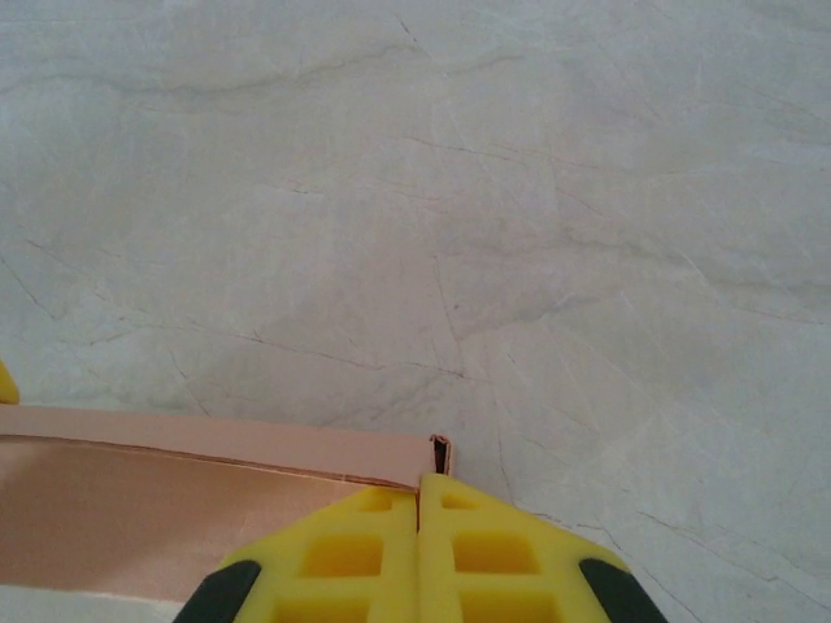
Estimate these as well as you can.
- Check the distance from my fingertips to the box seen at (125, 505). Report lengths in cm. Leave out the unit.
= 7
